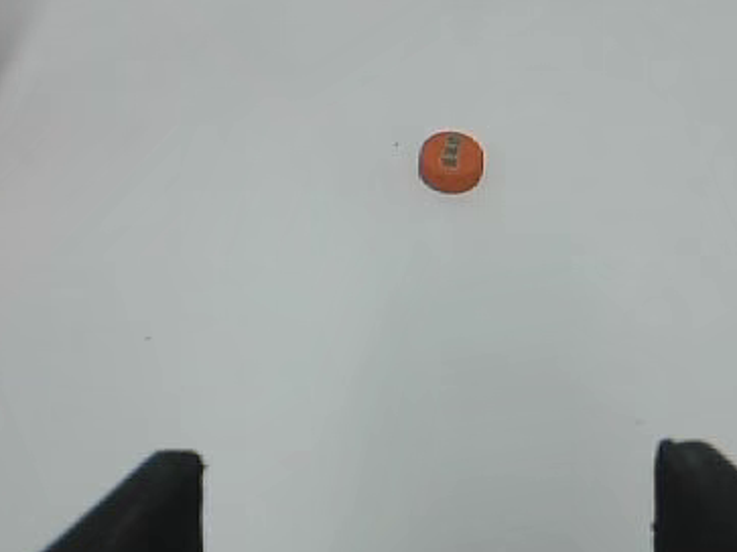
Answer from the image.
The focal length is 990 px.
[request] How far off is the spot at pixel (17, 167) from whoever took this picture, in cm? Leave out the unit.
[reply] 45.3
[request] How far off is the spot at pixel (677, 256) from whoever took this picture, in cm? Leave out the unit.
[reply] 43.1
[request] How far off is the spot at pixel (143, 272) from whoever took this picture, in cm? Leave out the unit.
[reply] 41.7
